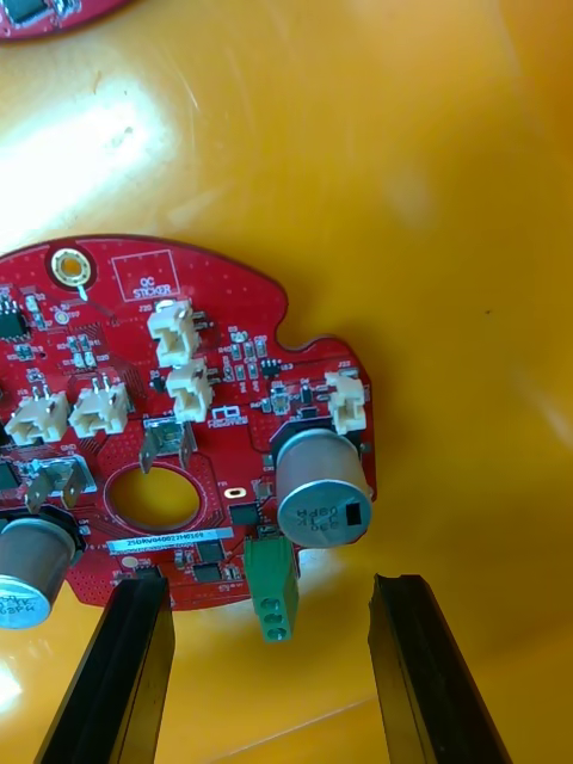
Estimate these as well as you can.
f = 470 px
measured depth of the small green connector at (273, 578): 9.6cm
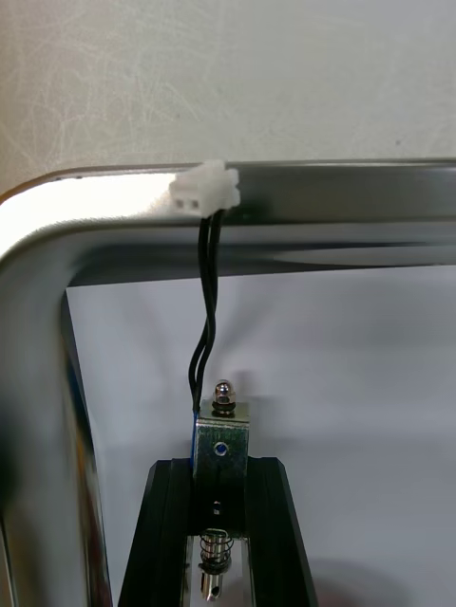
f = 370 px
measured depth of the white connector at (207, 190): 7.0cm
